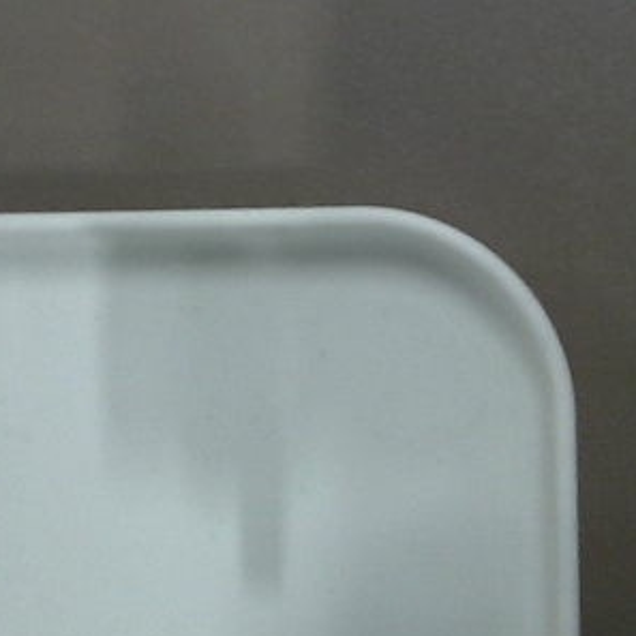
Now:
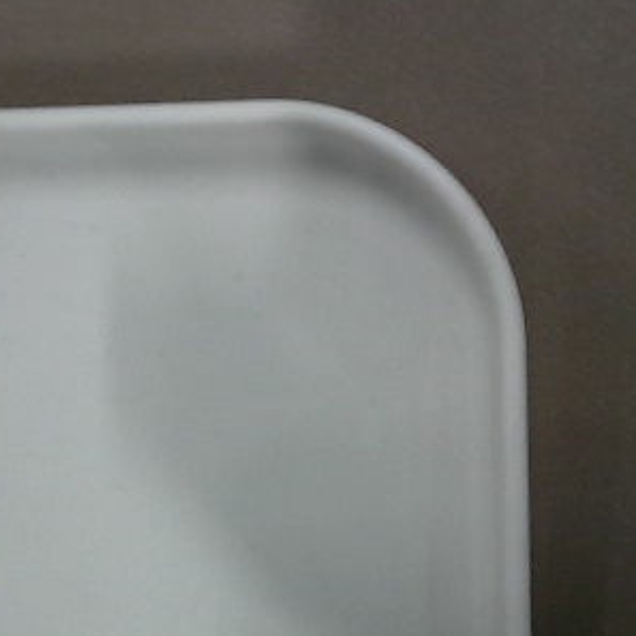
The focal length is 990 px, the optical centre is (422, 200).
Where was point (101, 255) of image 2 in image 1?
[133, 339]
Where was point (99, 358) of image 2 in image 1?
[129, 427]
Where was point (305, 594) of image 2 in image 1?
[302, 634]
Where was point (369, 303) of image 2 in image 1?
[361, 380]
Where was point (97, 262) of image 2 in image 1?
[129, 344]
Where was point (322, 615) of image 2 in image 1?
out of view
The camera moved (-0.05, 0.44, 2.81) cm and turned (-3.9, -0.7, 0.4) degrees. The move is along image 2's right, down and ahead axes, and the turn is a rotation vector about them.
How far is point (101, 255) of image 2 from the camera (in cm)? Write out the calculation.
Same point in image 1: (133, 339)
Lens distortion: small
Without the rotation = (133, 339) rotated by (3.9, 0.7, -0.4) degrees = (149, 272)
Shift in x = 149 - 101 = 48 px
Pixels from centre = 149 - 422 = -273 px
Depth = (focal length * move right - pixels from centre * move ahead) / shift = (990 * (-0.05) - (-273) * 2.81) / 48 = (-49.5 - (-767.13)) / 48 = 717.63 / 48 = 15.0 cm
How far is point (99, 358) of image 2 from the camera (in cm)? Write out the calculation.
Same point in image 1: (129, 427)
Lens distortion: small
Without the rotation = (129, 427) rotated by (3.9, 0.7, -0.4) degrees = (147, 358)
Shift in x = 147 - 99 = 48 px
Pixels from centre = 147 - 422 = -275 px
Depth = (focal length * move right - pixels from centre * move ahead) / shift = (990 * (-0.05) - (-275) * 2.81) / 48 = (-49.5 - (-772.75)) / 48 = 723.25 / 48 = 15.1 cm
